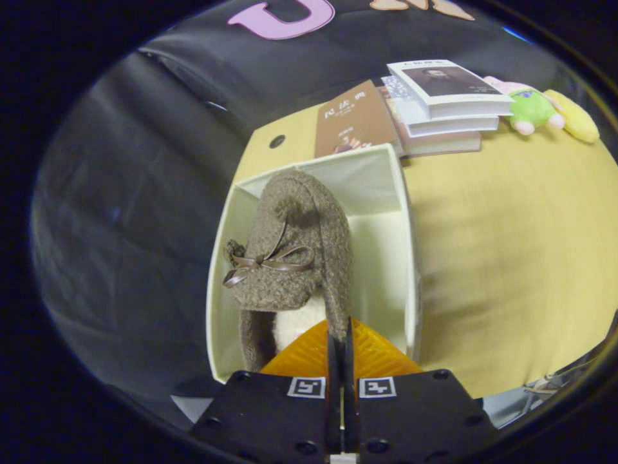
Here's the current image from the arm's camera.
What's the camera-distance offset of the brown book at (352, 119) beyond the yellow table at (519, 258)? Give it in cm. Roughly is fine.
Around 17 centimetres
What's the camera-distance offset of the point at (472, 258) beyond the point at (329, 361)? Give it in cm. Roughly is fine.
Around 13 centimetres
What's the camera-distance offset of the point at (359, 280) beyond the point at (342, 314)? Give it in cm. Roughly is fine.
Around 15 centimetres
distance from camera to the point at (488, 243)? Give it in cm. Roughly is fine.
Around 20 centimetres
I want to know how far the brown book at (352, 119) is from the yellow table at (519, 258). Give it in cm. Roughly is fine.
Around 39 centimetres
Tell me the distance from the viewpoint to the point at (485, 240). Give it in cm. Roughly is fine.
Around 21 centimetres
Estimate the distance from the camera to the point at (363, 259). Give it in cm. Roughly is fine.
Around 28 centimetres
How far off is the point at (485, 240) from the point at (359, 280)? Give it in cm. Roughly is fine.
Around 19 centimetres
